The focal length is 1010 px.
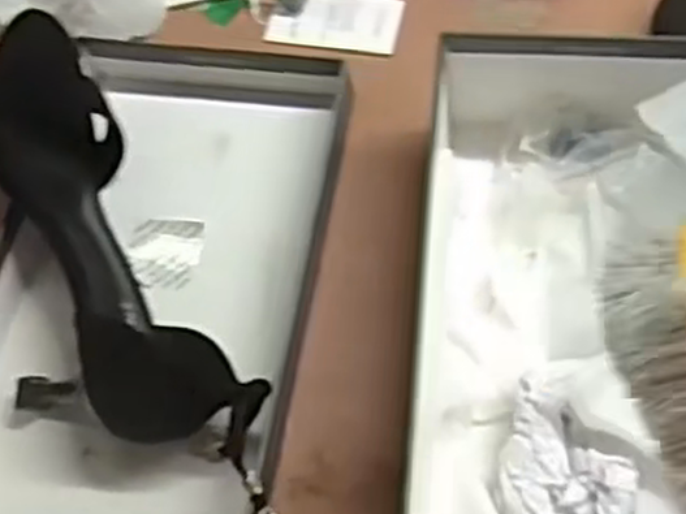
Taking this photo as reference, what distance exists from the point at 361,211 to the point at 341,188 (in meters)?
0.017

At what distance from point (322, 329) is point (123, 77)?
202 millimetres

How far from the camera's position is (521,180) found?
0.544 metres

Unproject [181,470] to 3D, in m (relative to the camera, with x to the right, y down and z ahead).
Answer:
(-0.077, 0.103, 0.526)

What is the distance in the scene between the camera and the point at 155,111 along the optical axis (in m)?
0.586

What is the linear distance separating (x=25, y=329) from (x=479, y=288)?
24.1cm

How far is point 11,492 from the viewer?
526 millimetres

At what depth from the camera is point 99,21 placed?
62.2cm

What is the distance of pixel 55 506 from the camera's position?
519 mm

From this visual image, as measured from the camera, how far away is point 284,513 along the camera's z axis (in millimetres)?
512

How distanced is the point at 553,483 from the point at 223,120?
10.92 inches

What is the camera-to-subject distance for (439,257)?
0.483m

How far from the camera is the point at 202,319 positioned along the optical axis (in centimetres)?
56.3

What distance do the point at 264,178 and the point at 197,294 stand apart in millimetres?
74

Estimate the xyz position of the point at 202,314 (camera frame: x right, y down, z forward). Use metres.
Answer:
(-0.073, 0.029, 0.564)

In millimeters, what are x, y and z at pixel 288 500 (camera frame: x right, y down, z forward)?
(-25, 117, 515)

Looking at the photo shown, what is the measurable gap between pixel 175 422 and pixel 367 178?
16.4 cm

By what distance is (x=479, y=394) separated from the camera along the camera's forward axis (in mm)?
495
